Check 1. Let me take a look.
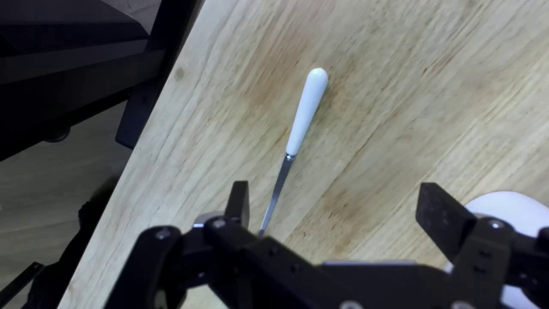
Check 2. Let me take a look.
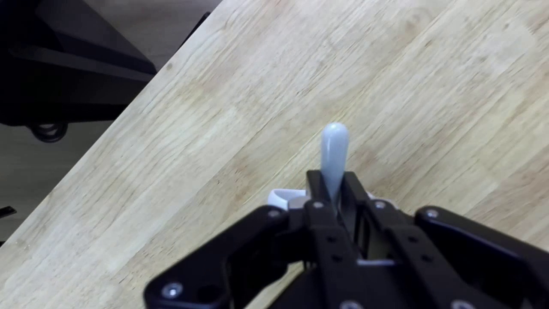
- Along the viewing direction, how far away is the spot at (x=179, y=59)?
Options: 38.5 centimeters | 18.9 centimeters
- 38.5 centimeters
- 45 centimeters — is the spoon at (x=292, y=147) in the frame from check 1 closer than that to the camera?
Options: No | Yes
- Yes
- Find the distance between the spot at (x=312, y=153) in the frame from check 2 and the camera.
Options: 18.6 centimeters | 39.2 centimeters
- 39.2 centimeters
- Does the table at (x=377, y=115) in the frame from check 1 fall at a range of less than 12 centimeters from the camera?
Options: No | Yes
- No
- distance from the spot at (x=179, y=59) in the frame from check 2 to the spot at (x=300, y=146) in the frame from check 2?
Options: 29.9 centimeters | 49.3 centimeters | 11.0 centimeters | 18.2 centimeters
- 18.2 centimeters
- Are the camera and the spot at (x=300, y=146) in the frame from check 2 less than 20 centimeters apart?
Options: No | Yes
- No
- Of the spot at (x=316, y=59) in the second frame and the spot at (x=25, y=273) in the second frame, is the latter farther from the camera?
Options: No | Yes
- Yes
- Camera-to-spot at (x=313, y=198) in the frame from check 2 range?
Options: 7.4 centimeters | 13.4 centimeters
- 13.4 centimeters
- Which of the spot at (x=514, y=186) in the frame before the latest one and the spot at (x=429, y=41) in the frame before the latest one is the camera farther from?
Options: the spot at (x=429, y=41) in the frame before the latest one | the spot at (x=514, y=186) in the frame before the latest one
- the spot at (x=514, y=186) in the frame before the latest one
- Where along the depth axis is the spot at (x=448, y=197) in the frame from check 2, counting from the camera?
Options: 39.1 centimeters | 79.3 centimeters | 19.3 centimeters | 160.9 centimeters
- 39.1 centimeters
